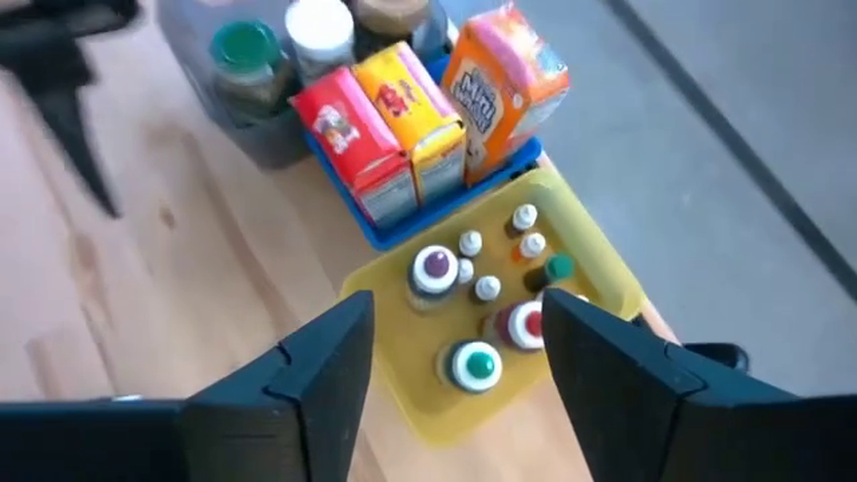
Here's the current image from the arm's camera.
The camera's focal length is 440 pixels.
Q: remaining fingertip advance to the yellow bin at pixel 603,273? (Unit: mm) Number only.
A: 206
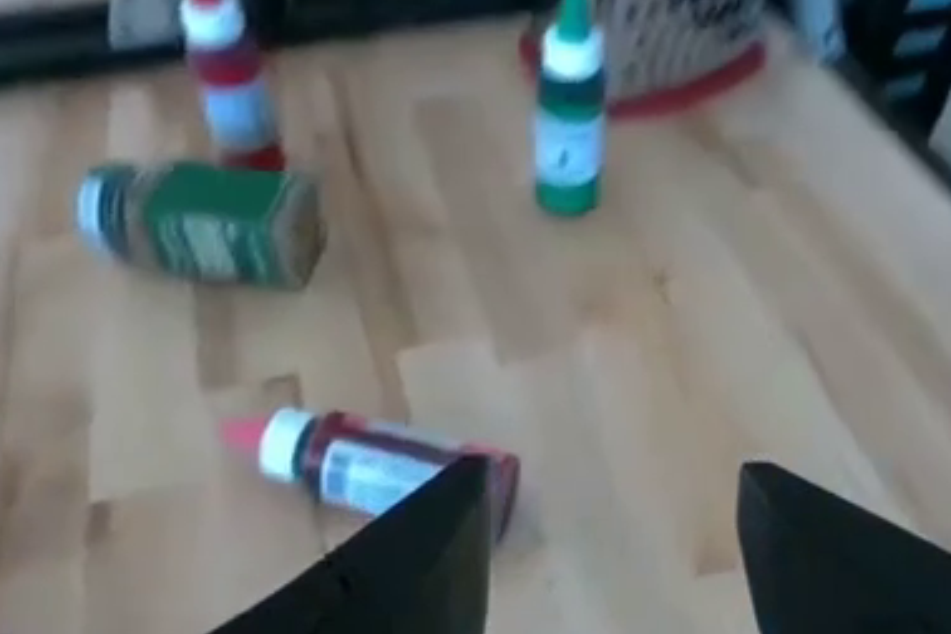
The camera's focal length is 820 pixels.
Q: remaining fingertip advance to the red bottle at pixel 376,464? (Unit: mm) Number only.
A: 184
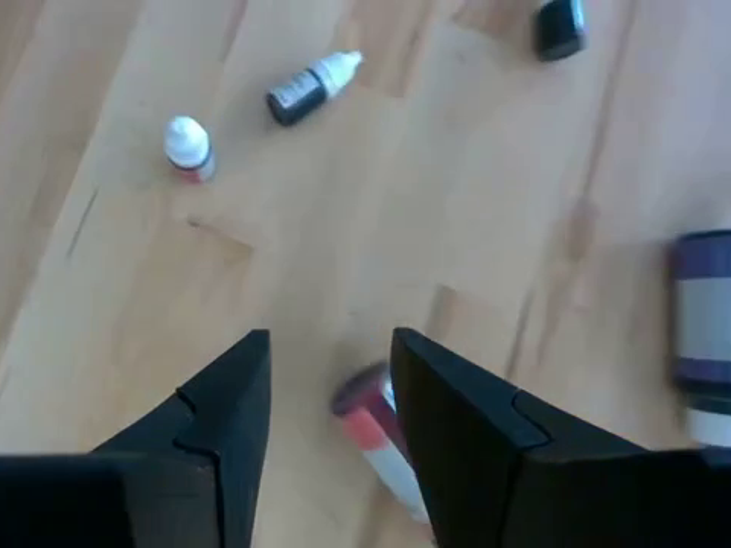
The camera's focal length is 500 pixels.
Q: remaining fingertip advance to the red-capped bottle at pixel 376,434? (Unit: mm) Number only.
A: 62
